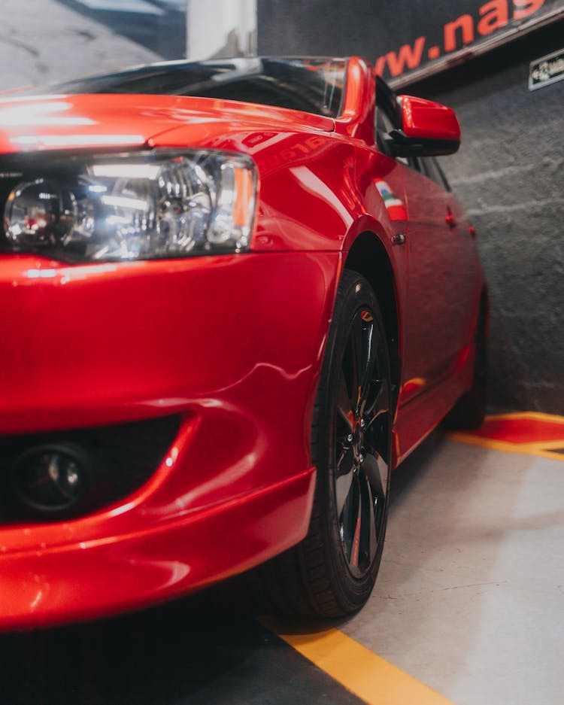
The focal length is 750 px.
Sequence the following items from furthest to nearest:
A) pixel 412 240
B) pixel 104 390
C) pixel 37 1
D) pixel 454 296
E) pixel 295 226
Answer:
pixel 37 1 → pixel 454 296 → pixel 412 240 → pixel 295 226 → pixel 104 390

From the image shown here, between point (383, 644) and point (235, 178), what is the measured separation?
96cm

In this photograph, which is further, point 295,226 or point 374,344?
point 374,344

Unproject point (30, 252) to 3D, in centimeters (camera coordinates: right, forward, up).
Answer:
(-35, 106, 14)

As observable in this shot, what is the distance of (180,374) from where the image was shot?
1.08 m

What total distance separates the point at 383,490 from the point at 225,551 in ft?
2.40

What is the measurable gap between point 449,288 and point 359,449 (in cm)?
114

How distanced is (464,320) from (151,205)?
7.00 ft

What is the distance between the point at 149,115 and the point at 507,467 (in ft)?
7.20

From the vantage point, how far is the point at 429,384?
2504mm

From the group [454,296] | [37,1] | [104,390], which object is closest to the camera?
[104,390]

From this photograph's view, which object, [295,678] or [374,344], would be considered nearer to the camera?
[295,678]

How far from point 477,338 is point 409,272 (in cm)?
154

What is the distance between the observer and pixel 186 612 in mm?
1648

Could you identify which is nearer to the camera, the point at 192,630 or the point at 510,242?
the point at 192,630

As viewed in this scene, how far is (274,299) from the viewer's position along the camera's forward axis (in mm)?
1183

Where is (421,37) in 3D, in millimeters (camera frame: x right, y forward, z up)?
(862, 4641, 1948)

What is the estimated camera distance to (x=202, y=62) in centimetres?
246

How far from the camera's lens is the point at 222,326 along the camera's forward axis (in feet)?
3.64

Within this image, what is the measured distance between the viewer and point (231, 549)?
3.84ft

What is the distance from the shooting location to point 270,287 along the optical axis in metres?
1.18

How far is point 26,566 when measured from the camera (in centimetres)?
103

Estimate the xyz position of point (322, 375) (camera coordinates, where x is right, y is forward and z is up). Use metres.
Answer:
(0.07, 1.37, -0.04)
